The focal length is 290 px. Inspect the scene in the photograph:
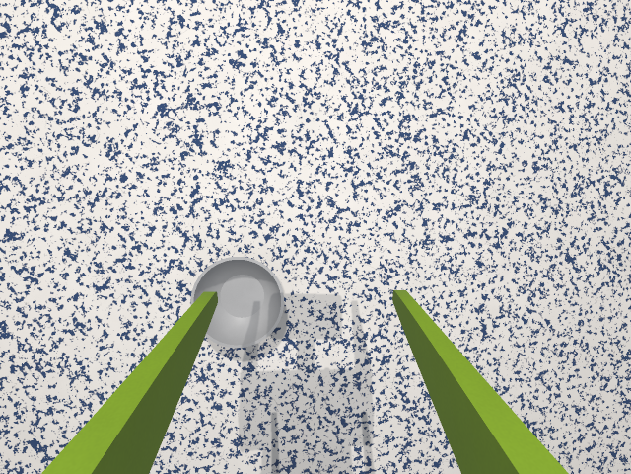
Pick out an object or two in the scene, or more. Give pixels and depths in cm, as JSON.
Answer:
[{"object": "bowl", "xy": [241, 300], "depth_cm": 31.8}]

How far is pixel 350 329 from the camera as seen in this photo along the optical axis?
0.333 metres

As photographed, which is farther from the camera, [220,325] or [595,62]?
[595,62]

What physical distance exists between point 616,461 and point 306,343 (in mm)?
428

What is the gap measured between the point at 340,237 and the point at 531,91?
28.7 cm

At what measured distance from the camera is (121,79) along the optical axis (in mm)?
305

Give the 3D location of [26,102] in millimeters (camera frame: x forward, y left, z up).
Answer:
(298, 298, 139)

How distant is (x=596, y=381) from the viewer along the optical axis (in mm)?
362

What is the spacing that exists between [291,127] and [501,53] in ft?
0.862

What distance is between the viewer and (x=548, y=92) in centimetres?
34.5

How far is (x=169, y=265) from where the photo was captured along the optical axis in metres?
0.315

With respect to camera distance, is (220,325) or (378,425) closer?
(220,325)

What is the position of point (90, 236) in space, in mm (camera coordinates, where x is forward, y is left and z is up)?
(307, 239, 1)

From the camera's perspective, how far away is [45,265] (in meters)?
0.304

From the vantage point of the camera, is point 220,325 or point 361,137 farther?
point 361,137

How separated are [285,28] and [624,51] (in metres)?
0.411

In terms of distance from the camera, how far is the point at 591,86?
0.350 m

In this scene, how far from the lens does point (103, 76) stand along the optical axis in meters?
0.304
